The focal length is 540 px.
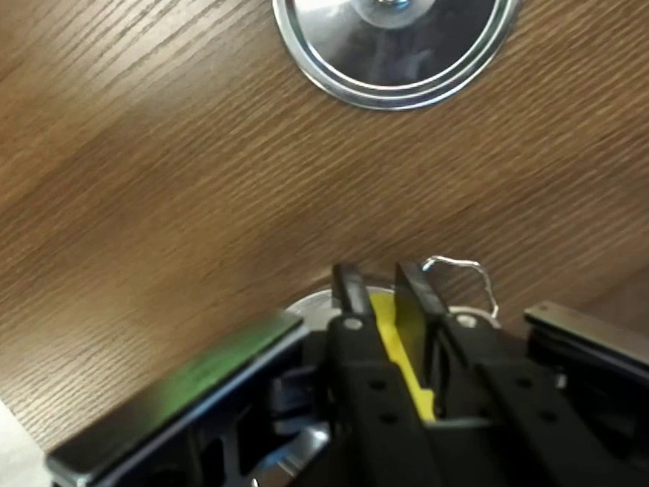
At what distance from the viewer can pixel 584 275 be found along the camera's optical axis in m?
0.24

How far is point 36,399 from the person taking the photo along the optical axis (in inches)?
10.98

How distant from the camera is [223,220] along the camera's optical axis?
9.70 inches

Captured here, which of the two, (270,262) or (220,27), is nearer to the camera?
(220,27)

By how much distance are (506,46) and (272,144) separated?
102 millimetres

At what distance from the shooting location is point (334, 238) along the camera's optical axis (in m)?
0.24

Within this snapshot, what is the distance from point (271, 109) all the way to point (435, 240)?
9.1 centimetres

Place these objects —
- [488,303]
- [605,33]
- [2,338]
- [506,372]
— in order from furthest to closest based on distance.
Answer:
[2,338] > [488,303] > [605,33] > [506,372]

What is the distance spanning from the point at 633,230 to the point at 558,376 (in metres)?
0.14

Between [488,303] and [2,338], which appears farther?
[2,338]

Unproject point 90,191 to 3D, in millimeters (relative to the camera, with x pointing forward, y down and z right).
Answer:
(249, -24, -110)

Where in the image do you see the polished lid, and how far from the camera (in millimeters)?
(400,44), 221 millimeters

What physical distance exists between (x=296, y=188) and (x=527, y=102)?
10.1cm

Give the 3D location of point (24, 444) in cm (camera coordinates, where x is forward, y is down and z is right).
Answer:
(118.9, 45.1, -67.5)

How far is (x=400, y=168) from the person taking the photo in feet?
0.77

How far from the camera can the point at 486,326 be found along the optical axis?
0.13m

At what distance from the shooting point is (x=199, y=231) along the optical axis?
249 millimetres

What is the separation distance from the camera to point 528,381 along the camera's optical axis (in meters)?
0.10
